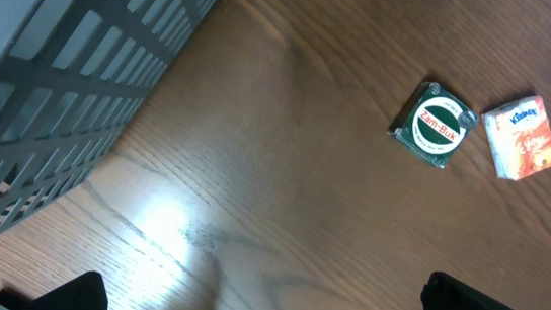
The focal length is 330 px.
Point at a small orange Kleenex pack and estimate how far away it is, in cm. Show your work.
Pixel: (521, 138)
Edge pixels: (511, 103), (530, 175)
Apparent size = sqrt((530 - 511)^2 + (175 - 103)^2) = 74 px
Actual size ≈ 7.7 cm
Distance = focal length * actual size / apparent size = 330 * 7.7 / 74 = 34.3 cm
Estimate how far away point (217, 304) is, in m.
0.37
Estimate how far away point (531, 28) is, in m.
0.34
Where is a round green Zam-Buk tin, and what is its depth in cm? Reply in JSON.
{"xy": [433, 125], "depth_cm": 32.5}
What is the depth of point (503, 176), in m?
0.35
